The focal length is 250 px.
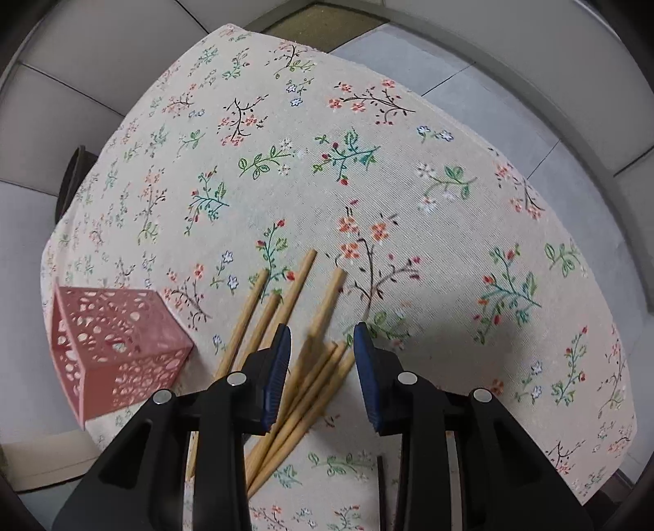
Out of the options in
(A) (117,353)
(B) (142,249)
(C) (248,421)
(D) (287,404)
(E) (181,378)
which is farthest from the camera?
(B) (142,249)

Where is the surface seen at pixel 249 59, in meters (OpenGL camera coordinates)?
(-0.075, 0.215, -0.181)

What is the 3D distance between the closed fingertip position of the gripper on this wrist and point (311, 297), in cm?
2.8

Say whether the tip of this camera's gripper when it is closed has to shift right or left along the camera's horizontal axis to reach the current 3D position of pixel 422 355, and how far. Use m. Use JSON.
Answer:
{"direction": "right", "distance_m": 0.054}

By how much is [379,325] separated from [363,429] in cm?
6.8

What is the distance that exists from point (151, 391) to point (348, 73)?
0.290 m

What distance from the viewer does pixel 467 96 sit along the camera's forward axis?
0.411 meters

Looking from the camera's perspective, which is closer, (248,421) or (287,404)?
(248,421)

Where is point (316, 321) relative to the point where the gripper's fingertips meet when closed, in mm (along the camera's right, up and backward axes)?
(-5, 7, -15)

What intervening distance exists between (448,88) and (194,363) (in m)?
0.692

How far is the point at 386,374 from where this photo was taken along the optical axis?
0.254 feet

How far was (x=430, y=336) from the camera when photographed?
12.6cm

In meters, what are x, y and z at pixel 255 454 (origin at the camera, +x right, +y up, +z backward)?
(-0.050, -0.139, -0.148)

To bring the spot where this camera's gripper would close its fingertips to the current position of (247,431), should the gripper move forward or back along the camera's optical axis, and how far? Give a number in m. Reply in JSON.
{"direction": "back", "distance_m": 0.064}

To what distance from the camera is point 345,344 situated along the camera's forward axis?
5.47 inches

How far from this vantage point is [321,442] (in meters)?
0.137

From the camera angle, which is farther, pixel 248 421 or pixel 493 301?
pixel 493 301

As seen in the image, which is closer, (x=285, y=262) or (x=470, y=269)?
(x=470, y=269)

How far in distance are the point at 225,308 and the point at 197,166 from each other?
12.2 cm

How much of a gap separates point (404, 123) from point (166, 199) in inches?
8.03

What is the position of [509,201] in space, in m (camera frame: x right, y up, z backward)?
(0.111, 0.041, -0.116)

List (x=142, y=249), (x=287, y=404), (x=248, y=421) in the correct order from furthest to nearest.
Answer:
(x=142, y=249) > (x=287, y=404) > (x=248, y=421)

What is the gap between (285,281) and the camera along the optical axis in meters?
0.152

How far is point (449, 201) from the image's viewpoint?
0.417 feet

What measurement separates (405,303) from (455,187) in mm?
74

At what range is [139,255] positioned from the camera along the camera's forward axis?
7.78 inches

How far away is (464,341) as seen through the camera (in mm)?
119
